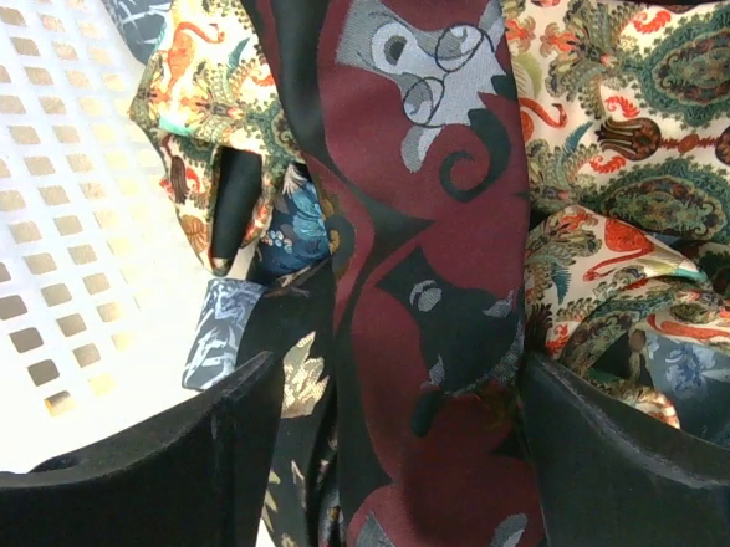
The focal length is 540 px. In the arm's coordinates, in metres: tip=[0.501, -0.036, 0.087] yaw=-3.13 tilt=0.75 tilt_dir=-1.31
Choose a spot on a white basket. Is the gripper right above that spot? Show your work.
White basket: pixel (42, 276)
Going straight down, the gripper lands at: (400, 362)
Offset right in the picture ≈ -0.110 m
Offset up in the picture ≈ 0.022 m
Picture right, in the arm's axes = (cos(yaw), sin(yaw)) = (cos(-3.13), sin(-3.13)) = (-1.000, -0.012)
Picture up, in the arm's axes = (-sin(yaw), cos(yaw)) = (0.012, -1.000)
Move = offset right × picture right + offset up × picture up = -0.110 × (-1.000, -0.012) + 0.022 × (0.012, -1.000) = (0.110, -0.021) m
Goal = tip + move = (0.501, -0.036) + (0.110, -0.021) = (0.611, -0.057) m
Distance to move = √(0.110² + (-0.021)²) = 0.112 m
Lined up (within 0.02 m)? 0.112 ≥ 0.02, so no
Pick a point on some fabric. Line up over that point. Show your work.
Fabric: pixel (204, 108)
Going straight down, the gripper lands at: (400, 362)
Offset right in the picture ≈ -0.062 m
Offset up in the picture ≈ 0.072 m
Picture right, in the arm's axes = (cos(yaw), sin(yaw)) = (cos(-3.13), sin(-3.13)) = (-1.000, -0.012)
Picture up, in the arm's axes = (-sin(yaw), cos(yaw)) = (0.012, -1.000)
Move = offset right × picture right + offset up × picture up = -0.062 × (-1.000, -0.012) + 0.072 × (0.012, -1.000) = (0.063, -0.071) m
Goal = tip + move = (0.501, -0.036) + (0.063, -0.071) = (0.564, -0.107) m
Distance to move = √(0.063² + (-0.071)²) = 0.095 m
Lined up already (within 0.02 m)? 0.095 ≥ 0.02, so no
